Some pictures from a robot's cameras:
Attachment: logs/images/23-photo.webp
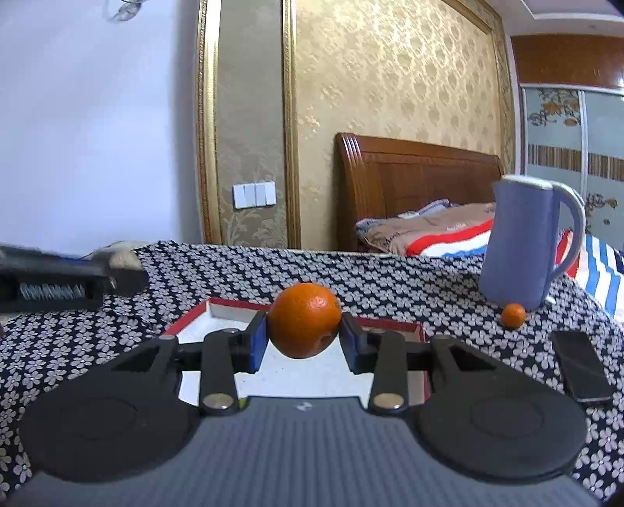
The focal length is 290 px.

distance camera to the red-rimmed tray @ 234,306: 42 cm
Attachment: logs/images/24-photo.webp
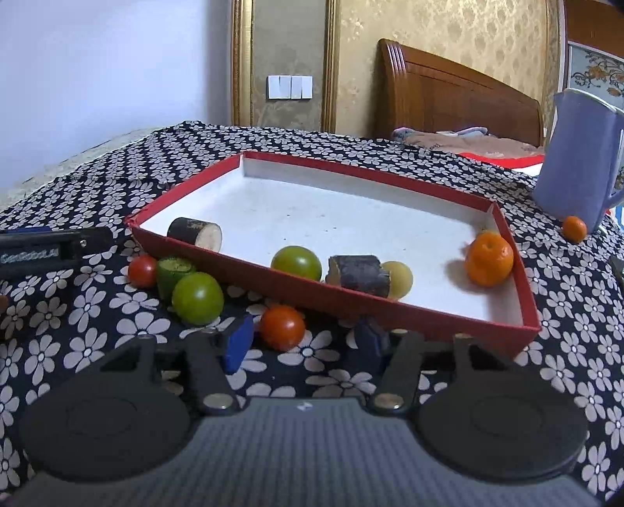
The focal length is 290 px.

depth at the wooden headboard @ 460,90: 121 cm
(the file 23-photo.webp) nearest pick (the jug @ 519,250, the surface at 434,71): The jug @ 519,250
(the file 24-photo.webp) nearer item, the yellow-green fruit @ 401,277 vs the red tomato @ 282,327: The red tomato
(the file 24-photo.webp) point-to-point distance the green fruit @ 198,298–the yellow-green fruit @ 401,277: 13 cm
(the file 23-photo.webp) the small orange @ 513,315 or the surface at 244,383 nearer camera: The surface at 244,383
